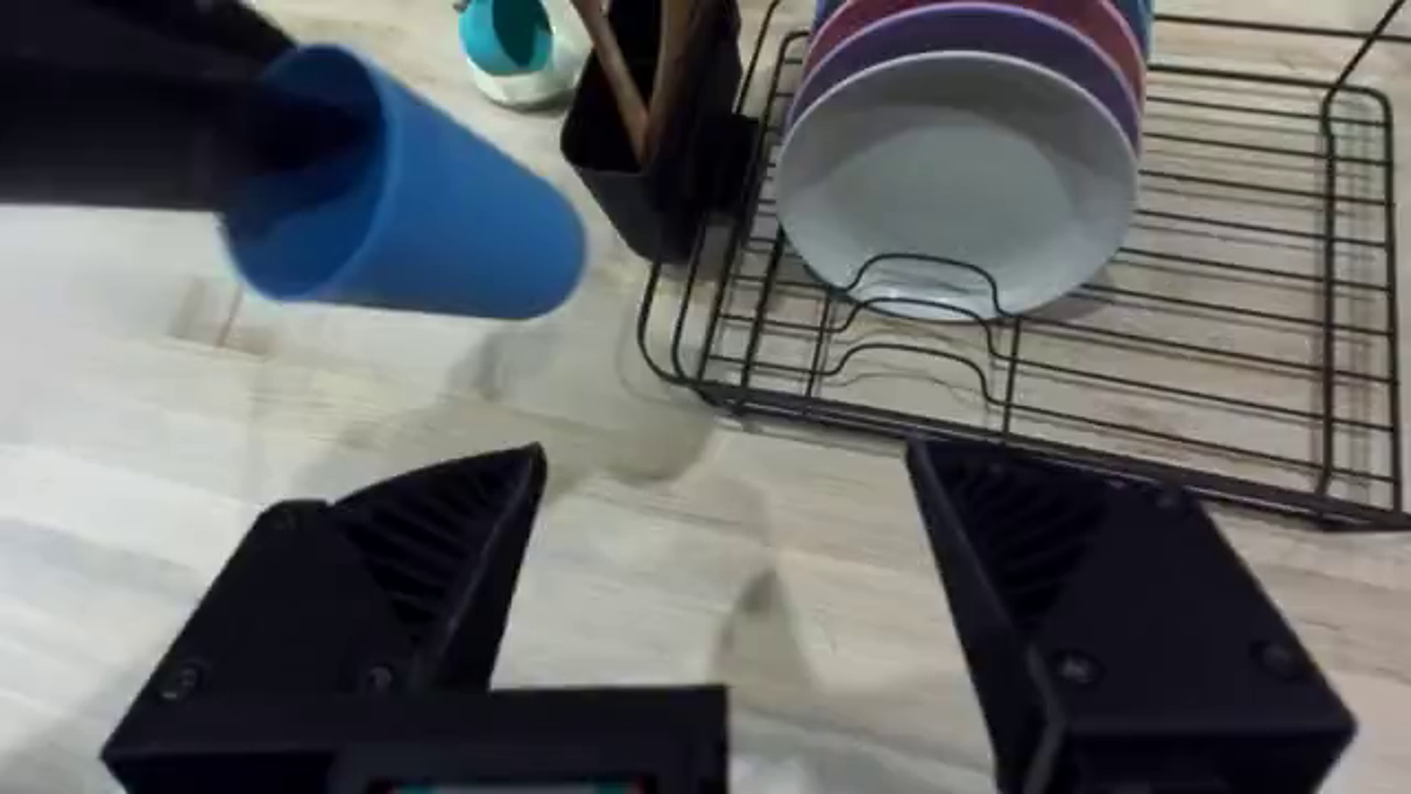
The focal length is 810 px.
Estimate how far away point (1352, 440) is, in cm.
42.7
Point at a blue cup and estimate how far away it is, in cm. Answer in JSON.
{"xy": [408, 223], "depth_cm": 22.0}
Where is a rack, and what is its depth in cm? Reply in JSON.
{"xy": [1202, 376], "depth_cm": 45.1}
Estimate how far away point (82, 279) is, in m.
0.572
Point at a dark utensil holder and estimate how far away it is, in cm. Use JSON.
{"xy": [653, 195], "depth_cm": 40.9}
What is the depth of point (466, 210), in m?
0.239
